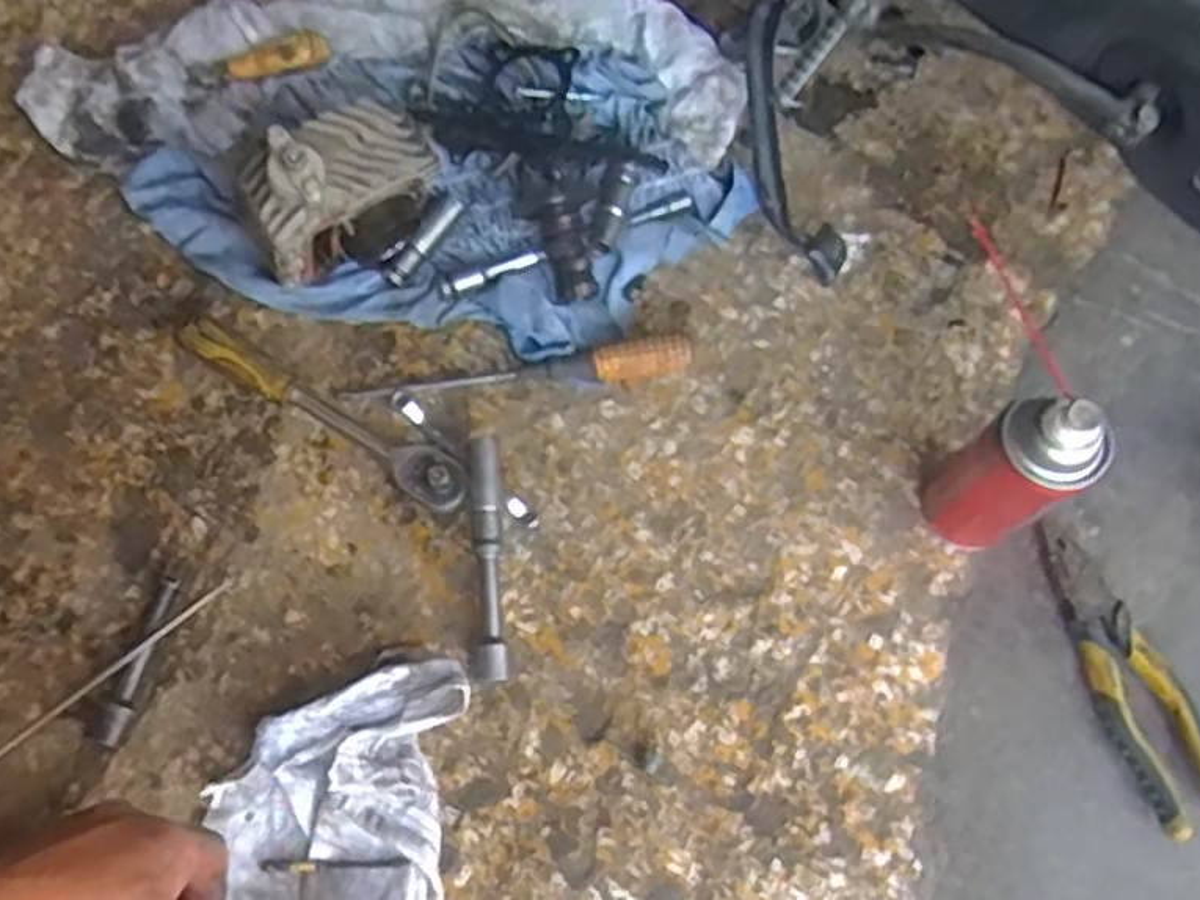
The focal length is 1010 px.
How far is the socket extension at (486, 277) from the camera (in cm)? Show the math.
Edges: (439, 292), (545, 253)
True size across the view ≈ 8.4 cm
Apparent size = sqrt((545 - 439)^2 + (292 - 253)^2) = 113 px
Distance from the camera = focal length * true size / apparent size = 1010 * 8.4 / 113 = 75.1 cm
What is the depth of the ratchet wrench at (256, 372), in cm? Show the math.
Edges: (185, 324), (465, 499)
True size across the view ≈ 23.7 cm
Apparent size = sqrt((465 - 185)^2 + (499 - 324)^2) = 330 px
Distance from the camera = focal length * true size / apparent size = 1010 * 23.7 / 330 = 72.5 cm
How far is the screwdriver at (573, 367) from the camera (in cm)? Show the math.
Edges: (342, 396), (692, 352)
True size across the view ≈ 25.2 cm
Apparent size = sqrt((692 - 342)^2 + (396 - 352)^2) = 353 px
Distance from the camera = focal length * true size / apparent size = 1010 * 25.2 / 353 = 72.1 cm
